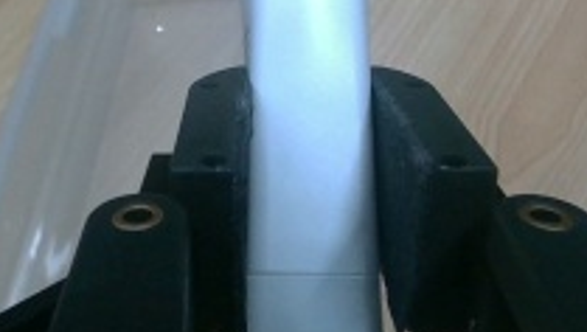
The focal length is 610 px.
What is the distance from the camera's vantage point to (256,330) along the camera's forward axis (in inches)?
3.64

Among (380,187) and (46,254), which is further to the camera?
(46,254)

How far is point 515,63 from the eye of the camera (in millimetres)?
251

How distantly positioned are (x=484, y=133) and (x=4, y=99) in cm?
21.6

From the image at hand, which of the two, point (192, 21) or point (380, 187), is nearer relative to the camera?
point (380, 187)

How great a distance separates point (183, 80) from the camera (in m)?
0.27

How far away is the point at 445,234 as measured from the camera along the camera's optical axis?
0.262 feet

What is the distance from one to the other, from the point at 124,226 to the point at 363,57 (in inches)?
2.07

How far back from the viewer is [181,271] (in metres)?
0.07

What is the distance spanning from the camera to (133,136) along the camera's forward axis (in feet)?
0.85

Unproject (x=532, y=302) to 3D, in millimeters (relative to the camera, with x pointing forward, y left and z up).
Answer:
(65, -24, -14)

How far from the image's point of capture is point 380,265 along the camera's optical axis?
3.81 inches

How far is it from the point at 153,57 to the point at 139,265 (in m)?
0.23

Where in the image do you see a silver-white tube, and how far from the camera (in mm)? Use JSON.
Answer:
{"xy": [304, 46], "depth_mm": 99}

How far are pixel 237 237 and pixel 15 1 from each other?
0.29 metres

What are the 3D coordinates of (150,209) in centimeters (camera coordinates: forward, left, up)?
(7.5, 1.8, -0.5)

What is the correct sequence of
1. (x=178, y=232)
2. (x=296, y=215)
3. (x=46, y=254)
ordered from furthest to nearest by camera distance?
(x=46, y=254), (x=296, y=215), (x=178, y=232)

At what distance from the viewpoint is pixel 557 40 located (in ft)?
0.83
